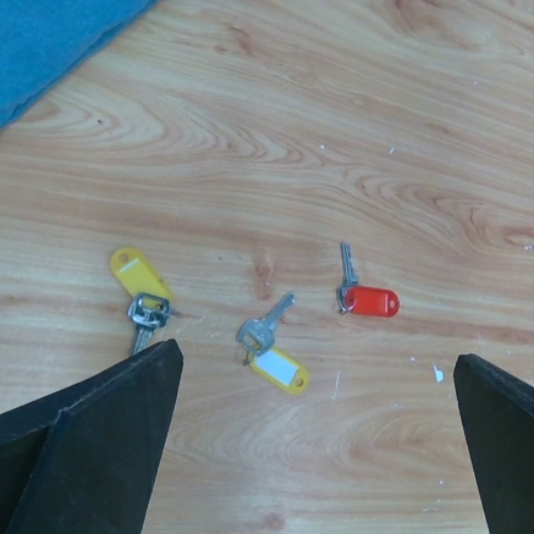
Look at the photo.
Operator: As a diptych made by cutting this image in two, which panel omits the yellow tag seen at (133, 271), left or right?
Robot: right
Operator: If the yellow-tagged key seen at (277, 367) rolls and bumps the red-tagged key seen at (362, 299), does the red-tagged key seen at (362, 299) get pushed right or left as the camera sees it?
Robot: right
Operator: If you subtract the horizontal image position of the red-tagged key seen at (362, 299) from that of the yellow-tagged key seen at (277, 367), measured from the left edge, is the result positive?
Robot: no
